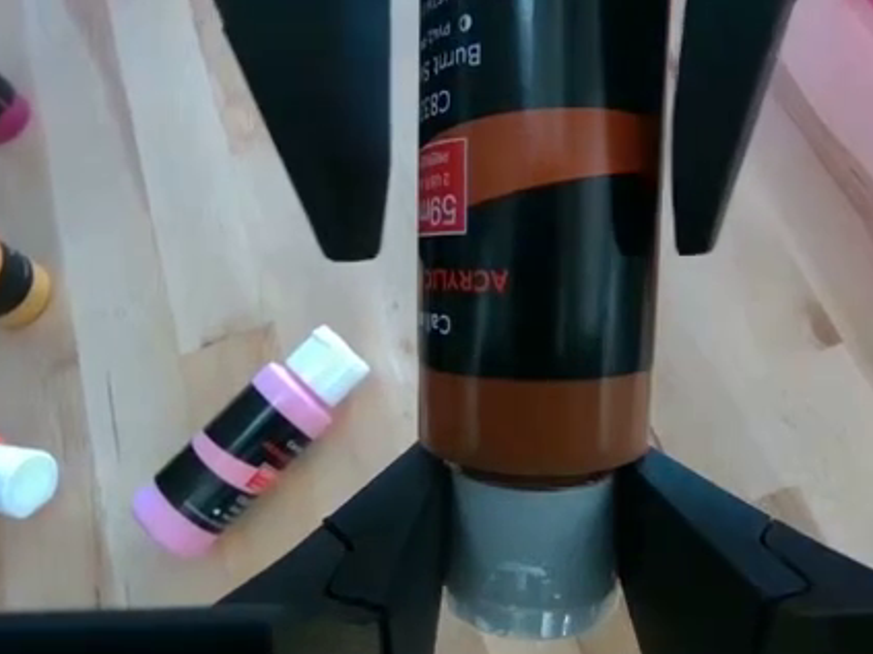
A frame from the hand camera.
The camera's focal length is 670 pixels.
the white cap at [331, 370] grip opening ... 2.6 cm
